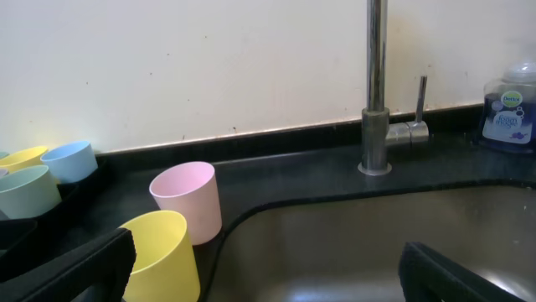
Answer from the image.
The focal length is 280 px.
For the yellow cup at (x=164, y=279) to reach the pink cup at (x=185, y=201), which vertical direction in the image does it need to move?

Up

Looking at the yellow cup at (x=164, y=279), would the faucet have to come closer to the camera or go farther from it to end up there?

Closer

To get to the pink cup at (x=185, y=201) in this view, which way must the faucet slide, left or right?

Left

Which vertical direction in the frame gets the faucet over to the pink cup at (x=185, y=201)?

Down

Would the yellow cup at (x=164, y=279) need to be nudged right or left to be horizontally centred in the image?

Right

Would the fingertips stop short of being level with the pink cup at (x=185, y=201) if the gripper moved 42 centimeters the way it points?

No

